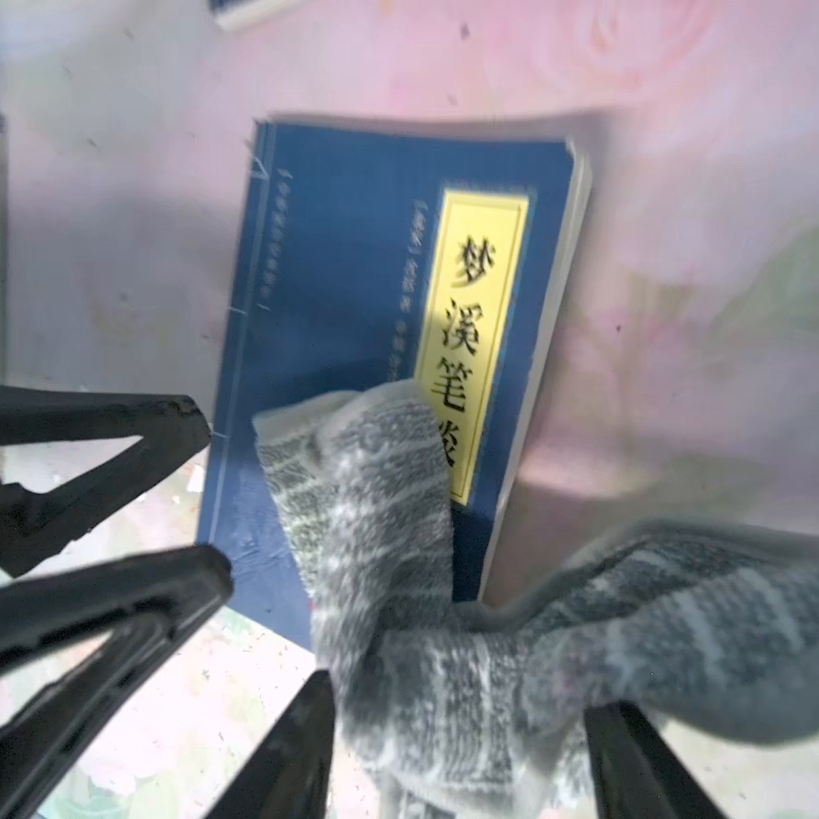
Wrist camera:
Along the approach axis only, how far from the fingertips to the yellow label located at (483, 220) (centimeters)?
9.1 centimeters
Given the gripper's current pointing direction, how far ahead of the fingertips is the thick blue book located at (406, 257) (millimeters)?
97 millimeters
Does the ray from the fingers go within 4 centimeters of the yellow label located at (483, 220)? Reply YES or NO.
NO
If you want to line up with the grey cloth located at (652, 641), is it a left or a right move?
Right
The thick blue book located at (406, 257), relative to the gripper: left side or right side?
Left
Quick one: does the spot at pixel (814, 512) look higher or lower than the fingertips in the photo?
Higher
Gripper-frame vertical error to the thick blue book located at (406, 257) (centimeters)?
6.4 centimeters up
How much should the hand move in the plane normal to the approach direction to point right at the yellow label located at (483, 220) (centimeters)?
0.8 centimeters right / 7.5 centimeters up
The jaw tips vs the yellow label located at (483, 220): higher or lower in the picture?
Lower
